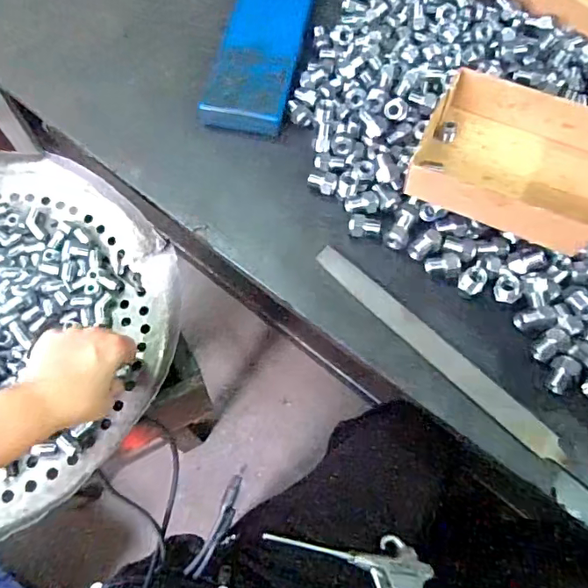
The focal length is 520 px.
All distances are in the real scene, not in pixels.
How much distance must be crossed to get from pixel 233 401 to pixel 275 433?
0.105 meters

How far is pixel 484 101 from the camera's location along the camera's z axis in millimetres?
487

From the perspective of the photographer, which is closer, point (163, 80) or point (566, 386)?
point (566, 386)

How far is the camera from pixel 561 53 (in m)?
0.565

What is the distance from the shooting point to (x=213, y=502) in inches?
37.71

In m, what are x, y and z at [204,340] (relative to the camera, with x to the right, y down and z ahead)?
(-0.189, 0.096, 1.074)

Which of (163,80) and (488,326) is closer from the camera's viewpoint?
(488,326)

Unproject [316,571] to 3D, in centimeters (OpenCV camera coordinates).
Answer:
(2.0, 26.8, 52.3)

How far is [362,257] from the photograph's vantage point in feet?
1.631

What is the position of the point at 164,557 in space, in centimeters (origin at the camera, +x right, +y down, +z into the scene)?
(-12.2, 24.6, 49.5)

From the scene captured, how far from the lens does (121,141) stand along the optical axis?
55.9cm

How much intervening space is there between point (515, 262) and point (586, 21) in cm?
31.9

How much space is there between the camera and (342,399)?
1040mm

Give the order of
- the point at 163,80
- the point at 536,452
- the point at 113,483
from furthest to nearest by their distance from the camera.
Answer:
the point at 113,483
the point at 163,80
the point at 536,452

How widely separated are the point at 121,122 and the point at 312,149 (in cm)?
22.4

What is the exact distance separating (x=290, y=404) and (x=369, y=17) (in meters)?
0.712

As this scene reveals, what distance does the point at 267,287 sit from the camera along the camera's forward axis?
499mm

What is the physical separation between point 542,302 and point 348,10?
1.320 ft

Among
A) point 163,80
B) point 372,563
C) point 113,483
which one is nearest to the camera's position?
point 372,563

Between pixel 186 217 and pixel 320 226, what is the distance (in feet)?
0.456

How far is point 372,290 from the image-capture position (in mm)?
493

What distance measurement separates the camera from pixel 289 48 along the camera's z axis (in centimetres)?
57.6
